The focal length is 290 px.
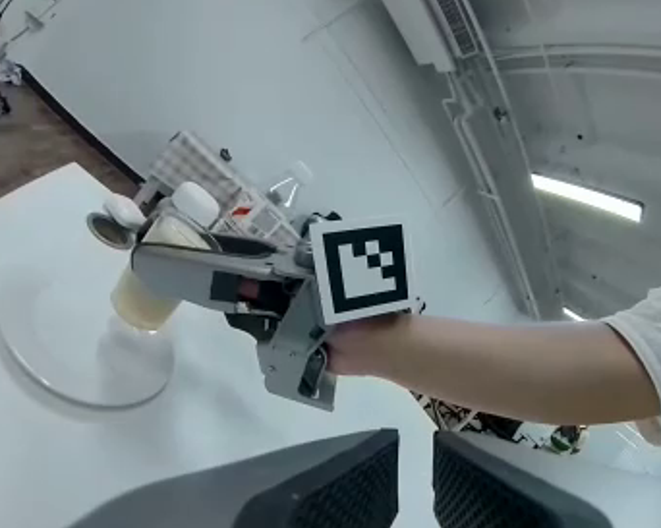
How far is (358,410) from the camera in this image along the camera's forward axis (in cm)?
46.8

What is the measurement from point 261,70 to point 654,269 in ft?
16.849

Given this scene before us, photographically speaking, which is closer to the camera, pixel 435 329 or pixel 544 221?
pixel 435 329

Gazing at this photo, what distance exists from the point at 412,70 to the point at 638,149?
2.551 m

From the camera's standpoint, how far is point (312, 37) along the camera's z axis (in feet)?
8.239

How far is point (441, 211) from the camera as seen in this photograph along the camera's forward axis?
3.808 metres

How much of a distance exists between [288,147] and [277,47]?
939 mm

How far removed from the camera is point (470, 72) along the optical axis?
249.5 centimetres

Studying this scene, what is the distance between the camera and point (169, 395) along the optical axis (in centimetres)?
23.2

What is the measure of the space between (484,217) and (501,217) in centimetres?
69.5

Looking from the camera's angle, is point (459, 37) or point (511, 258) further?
point (511, 258)

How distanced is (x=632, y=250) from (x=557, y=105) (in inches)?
87.99

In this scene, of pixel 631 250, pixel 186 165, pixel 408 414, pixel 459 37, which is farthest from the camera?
pixel 631 250

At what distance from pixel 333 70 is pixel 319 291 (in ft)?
10.415

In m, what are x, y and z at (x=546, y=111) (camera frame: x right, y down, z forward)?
(2.270, -1.819, 2.527)

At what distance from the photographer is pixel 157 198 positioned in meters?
2.649

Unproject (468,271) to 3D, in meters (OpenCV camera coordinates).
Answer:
(2.224, 0.099, 4.397)

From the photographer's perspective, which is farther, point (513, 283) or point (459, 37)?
point (513, 283)

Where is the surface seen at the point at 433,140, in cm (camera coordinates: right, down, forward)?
(121.3, -157.9, 338.8)

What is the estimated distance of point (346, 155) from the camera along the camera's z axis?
10.213 ft

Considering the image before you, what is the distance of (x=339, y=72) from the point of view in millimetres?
2735

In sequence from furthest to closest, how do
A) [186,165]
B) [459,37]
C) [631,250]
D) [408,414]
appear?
[631,250], [459,37], [186,165], [408,414]

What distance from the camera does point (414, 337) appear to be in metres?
0.203
